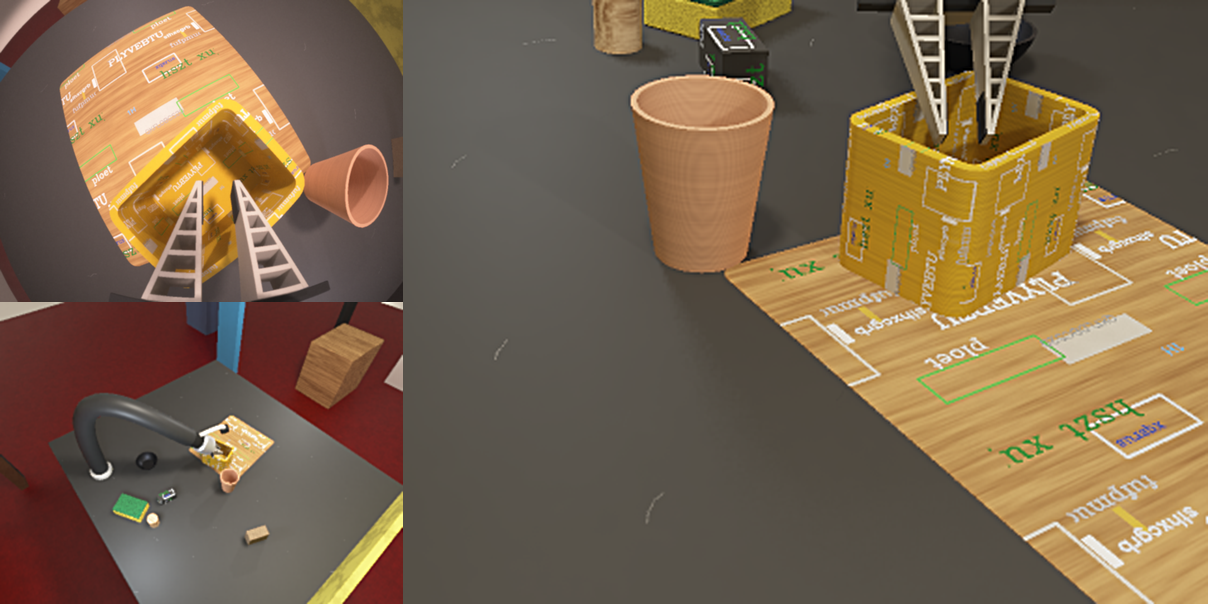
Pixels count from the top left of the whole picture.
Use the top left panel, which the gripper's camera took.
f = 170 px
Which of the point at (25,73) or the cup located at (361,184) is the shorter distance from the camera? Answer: cup located at (361,184)
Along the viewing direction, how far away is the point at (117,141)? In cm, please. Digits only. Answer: 19.5
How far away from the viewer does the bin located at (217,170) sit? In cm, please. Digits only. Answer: 18.4
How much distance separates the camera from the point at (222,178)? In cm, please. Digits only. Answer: 18.3
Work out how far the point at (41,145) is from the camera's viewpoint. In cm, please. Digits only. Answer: 20.1
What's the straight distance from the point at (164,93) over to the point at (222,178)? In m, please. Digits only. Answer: 0.124
